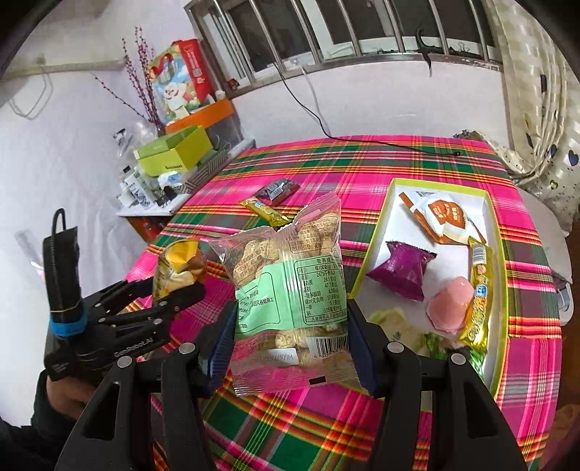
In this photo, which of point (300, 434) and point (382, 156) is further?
point (382, 156)

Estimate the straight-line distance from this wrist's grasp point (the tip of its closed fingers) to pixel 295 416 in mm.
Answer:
120

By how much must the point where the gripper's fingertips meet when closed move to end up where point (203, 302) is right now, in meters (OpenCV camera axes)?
(-0.123, 0.042, 0.162)

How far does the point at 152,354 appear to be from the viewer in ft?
0.815

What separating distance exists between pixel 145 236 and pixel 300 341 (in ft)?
4.316

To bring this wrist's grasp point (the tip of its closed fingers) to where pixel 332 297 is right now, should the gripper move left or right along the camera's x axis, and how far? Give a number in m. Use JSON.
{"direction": "right", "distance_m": 0.019}

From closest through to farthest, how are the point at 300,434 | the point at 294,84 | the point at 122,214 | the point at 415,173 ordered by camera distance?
the point at 300,434
the point at 415,173
the point at 294,84
the point at 122,214

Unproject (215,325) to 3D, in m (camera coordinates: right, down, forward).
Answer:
(-0.033, 0.035, 0.091)

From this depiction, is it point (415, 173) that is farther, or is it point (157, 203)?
point (157, 203)

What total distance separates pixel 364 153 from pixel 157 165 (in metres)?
0.656

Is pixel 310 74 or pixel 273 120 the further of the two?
pixel 273 120

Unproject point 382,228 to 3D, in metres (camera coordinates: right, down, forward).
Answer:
(0.116, -0.023, 0.260)

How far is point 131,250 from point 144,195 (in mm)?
614

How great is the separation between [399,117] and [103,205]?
1.425m

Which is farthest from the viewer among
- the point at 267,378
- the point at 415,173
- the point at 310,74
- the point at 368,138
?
the point at 310,74

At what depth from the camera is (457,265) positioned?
19.8 centimetres

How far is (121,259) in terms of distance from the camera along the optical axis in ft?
3.388

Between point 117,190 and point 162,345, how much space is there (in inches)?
49.16

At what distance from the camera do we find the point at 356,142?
50.2cm

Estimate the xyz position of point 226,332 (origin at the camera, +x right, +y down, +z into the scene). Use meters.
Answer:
(-0.027, 0.037, 0.089)

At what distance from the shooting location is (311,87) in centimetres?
61.4

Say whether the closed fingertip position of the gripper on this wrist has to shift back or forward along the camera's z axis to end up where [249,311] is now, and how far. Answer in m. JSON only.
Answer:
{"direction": "back", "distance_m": 0.027}

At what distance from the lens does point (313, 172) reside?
0.449 m

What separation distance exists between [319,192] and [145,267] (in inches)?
15.57

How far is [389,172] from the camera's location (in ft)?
1.203

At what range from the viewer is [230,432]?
0.158m

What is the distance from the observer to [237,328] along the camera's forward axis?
10.2cm
